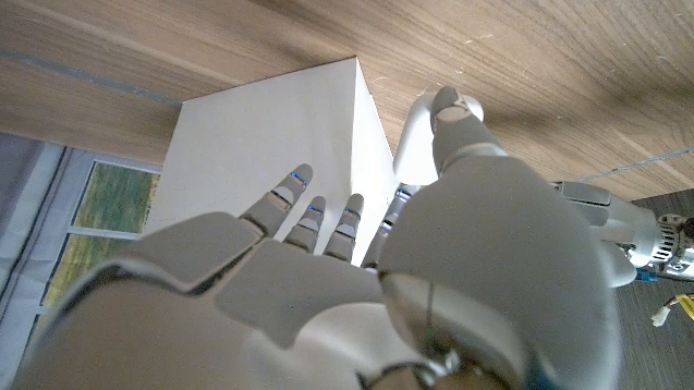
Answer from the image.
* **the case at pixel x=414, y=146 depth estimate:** 14.4 cm
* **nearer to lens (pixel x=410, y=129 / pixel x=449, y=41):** pixel x=410, y=129
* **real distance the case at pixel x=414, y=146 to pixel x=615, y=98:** 32.6 cm
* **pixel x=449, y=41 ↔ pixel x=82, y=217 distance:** 66.7 cm
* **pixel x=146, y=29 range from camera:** 25.2 cm
